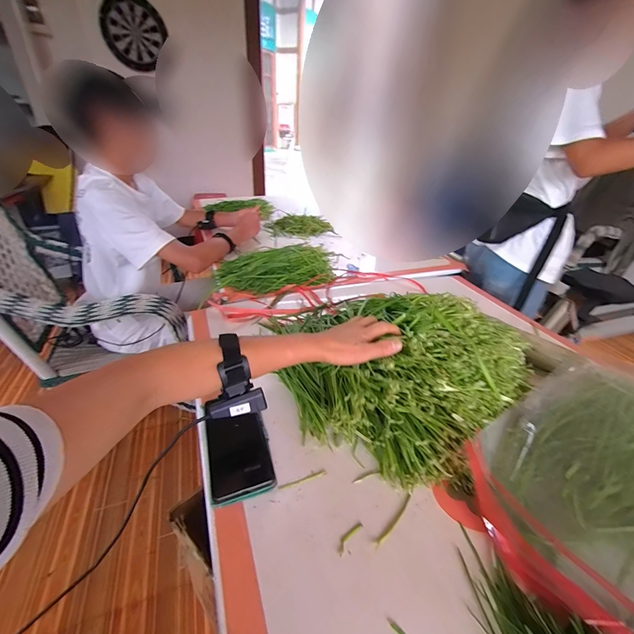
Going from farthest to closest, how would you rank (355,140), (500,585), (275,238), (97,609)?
(355,140) > (275,238) > (97,609) > (500,585)

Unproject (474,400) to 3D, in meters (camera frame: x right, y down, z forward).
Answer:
(0.209, 0.111, 0.426)

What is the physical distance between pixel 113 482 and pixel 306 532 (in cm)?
101.4

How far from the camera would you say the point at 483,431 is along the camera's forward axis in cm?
38.6

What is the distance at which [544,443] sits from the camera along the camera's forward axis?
1.359 feet

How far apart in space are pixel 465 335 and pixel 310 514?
313mm

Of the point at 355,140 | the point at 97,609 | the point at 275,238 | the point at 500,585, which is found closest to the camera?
the point at 500,585

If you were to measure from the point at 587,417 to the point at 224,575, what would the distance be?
1.618 ft

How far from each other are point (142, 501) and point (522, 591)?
1.142 metres

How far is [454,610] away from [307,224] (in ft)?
3.945

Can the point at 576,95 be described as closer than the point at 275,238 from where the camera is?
Yes

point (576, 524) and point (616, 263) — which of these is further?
point (616, 263)

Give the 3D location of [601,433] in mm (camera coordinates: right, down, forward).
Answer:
(371, 151, 418)

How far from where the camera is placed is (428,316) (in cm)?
48.9

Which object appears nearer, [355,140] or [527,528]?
[527,528]

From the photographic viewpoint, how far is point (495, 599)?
310 millimetres

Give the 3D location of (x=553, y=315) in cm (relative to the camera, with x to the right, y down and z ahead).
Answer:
(103.5, -0.5, 139.9)

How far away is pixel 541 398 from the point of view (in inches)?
18.60

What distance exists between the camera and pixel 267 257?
2.852 feet

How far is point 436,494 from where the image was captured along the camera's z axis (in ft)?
1.322

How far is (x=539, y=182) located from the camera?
2.853ft

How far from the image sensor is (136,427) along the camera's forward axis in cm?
119.0

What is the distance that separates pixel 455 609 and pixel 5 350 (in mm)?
2244
